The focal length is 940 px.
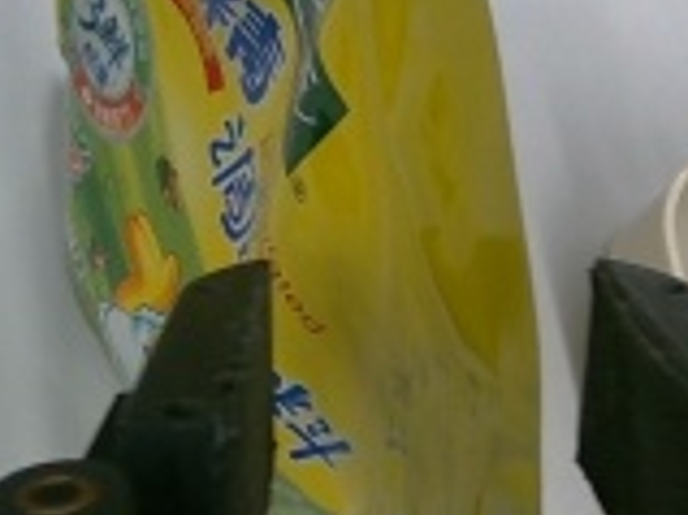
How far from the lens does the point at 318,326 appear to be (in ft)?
0.41

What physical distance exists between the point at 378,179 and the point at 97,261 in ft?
0.38

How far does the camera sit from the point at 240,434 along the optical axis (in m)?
0.07

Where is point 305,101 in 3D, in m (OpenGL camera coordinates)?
(-0.005, 0.019, -0.115)

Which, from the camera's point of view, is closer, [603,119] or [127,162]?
[127,162]

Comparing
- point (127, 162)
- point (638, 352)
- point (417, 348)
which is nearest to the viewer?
point (638, 352)

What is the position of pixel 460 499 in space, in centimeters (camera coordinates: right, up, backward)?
(1.3, -2.7, -10.5)

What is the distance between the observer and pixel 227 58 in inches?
5.11

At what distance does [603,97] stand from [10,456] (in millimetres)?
210

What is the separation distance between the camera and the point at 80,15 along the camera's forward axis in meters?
0.17

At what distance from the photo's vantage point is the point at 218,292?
0.307 feet

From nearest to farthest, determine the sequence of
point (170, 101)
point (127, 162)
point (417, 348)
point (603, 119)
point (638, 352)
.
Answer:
point (638, 352), point (417, 348), point (170, 101), point (127, 162), point (603, 119)

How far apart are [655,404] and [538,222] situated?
21.3 centimetres

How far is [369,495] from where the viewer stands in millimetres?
129

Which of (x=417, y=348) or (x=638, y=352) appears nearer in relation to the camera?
(x=638, y=352)

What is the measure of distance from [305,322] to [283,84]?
0.03 metres

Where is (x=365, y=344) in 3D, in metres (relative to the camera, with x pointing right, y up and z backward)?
(0.003, -0.011, -0.118)

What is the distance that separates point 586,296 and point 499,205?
20.8cm

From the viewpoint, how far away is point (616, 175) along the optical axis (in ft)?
0.99

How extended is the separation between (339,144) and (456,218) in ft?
0.07

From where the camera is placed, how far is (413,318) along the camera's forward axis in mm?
106

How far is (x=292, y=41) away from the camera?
11.4 centimetres

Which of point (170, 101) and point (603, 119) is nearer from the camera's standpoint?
point (170, 101)
